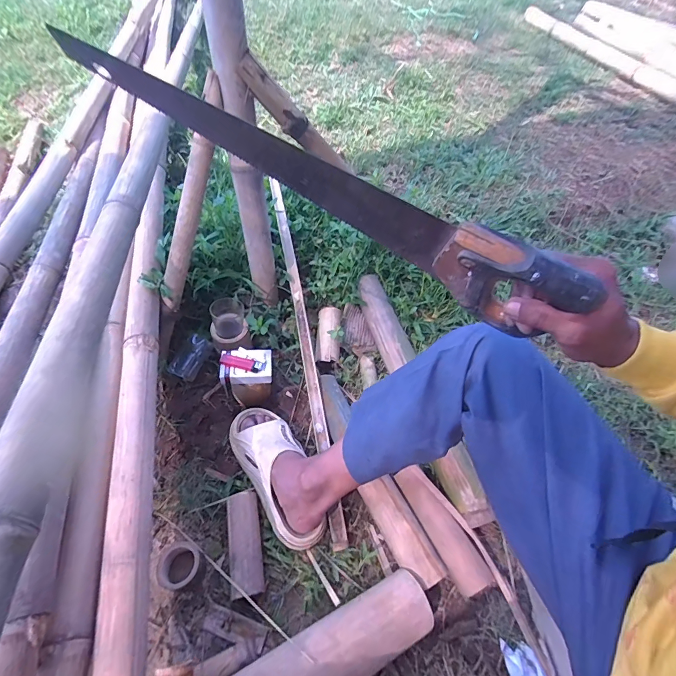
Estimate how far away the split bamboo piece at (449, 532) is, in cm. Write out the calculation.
Edges: (405, 469), (481, 591)
Physical size ≈ 25.1 cm
Size in the image = √((481 − 405)² + (591 − 469)²) = 144 px
Focal length ≈ 370 px
Distance = focal length × physical size / size in the image = 370 × 25.1 / 144 = 64.5 cm
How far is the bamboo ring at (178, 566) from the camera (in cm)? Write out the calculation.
Edges: (179, 541), (179, 590)
Physical size ≈ 8.0 cm
Size in the image = 590 − 541 = 49 px
Distance = focal length × physical size / size in the image = 370 × 8.0 / 49 = 60.4 cm
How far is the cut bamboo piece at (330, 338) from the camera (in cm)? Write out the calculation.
Edges: (331, 306), (327, 362)
Physical size ≈ 13.2 cm
Size in the image = √((331 − 327)² + (362 − 306)²) = 56 px
Distance = focal length × physical size / size in the image = 370 × 13.2 / 56 = 87.2 cm
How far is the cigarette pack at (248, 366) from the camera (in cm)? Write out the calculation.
Edges: (219, 367), (272, 368)
Physical size ≈ 10.6 cm
Size in the image = √((272 − 219)² + (368 − 367)²) = 53 px
Distance = focal length × physical size / size in the image = 370 × 10.6 / 53 = 74.0 cm
